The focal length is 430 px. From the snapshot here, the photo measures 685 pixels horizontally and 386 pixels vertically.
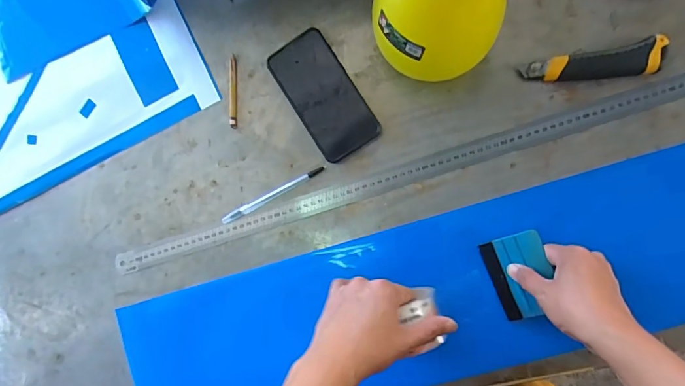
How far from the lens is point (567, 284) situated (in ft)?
1.386

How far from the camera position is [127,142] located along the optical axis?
59.4cm

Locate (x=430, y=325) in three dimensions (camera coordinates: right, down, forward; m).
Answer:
(0.087, 0.130, 0.421)

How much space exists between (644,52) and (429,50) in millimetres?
268

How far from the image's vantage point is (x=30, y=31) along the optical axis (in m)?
0.657

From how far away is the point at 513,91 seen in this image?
526 millimetres

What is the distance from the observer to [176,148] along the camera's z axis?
57.8cm

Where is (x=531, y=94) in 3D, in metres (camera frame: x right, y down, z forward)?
(0.231, -0.120, 0.522)

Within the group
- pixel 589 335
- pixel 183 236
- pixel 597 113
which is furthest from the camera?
pixel 183 236

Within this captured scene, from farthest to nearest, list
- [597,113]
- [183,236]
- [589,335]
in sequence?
[183,236]
[597,113]
[589,335]

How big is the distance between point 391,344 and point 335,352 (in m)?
0.062

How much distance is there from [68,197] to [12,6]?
12.29 inches

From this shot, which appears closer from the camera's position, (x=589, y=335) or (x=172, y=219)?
(x=589, y=335)

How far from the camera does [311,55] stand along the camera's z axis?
54.4 centimetres

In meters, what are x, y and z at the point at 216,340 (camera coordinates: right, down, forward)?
(-0.184, 0.216, 0.625)

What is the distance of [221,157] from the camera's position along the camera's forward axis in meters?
0.572

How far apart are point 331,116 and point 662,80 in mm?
395

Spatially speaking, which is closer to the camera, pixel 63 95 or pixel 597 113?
pixel 597 113

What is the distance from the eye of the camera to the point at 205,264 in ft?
1.878

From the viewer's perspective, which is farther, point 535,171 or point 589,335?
point 535,171

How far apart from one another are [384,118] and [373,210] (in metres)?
0.116

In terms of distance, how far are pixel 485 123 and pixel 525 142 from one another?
0.053 m

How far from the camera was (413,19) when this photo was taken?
0.408m
